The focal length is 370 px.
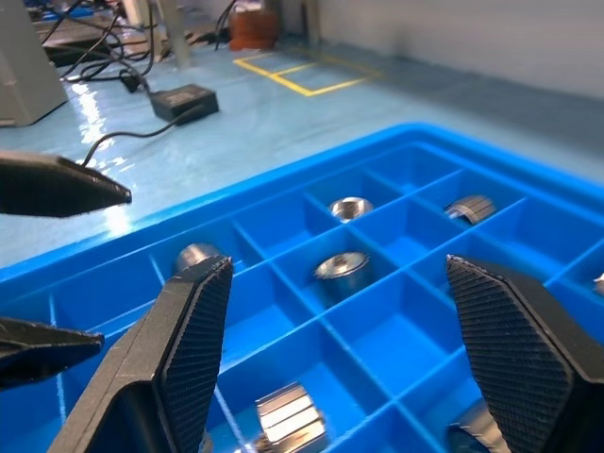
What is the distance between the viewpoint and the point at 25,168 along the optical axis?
5.86 inches

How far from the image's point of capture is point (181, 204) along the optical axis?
0.750 ft

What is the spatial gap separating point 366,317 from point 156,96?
0.472 m

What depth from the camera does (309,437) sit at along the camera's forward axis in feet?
0.481

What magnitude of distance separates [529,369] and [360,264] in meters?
0.147

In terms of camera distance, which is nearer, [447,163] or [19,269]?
[19,269]

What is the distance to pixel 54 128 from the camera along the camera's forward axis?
560 mm

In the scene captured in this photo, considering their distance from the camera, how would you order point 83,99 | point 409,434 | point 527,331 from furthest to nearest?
point 83,99
point 409,434
point 527,331

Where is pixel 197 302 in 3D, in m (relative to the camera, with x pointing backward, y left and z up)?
(-0.077, 0.021, -0.016)

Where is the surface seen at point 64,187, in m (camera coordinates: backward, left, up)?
(-0.157, 0.099, 0.017)

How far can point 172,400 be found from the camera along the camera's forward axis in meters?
0.064

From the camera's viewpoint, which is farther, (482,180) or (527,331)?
(482,180)

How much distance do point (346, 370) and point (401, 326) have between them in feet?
0.180

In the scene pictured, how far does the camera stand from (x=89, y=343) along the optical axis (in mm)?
121

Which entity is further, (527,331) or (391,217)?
(391,217)

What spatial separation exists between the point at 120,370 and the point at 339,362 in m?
0.135

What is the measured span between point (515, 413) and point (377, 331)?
5.59 inches

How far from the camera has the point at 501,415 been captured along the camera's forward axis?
0.078 metres

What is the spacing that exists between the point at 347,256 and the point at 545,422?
165 millimetres

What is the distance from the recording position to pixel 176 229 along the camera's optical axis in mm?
224

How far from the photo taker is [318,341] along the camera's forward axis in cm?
18.9

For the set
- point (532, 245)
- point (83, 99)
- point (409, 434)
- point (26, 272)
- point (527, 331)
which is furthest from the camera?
point (83, 99)

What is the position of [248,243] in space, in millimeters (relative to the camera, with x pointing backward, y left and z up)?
(-236, 31, -11)
